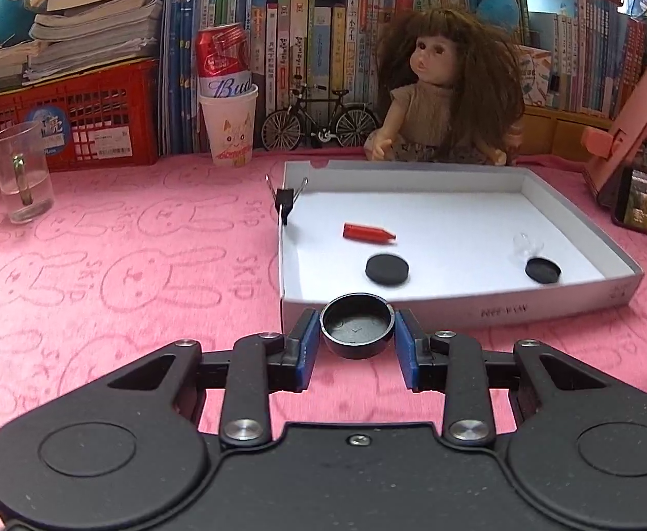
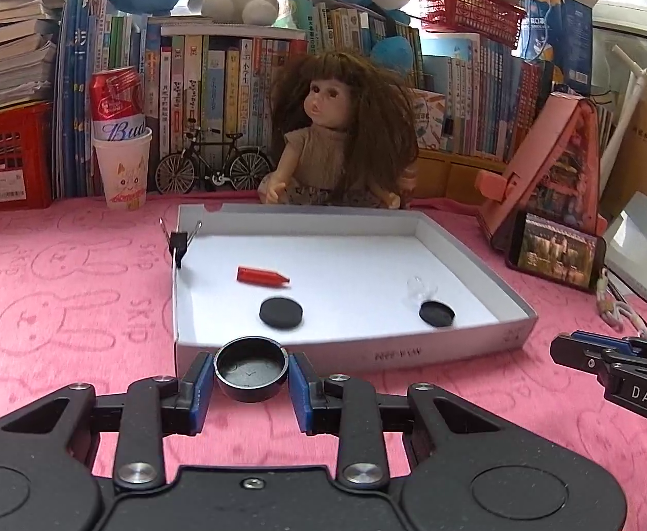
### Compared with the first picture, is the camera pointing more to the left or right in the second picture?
Right.

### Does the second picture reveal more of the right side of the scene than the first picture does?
Yes.

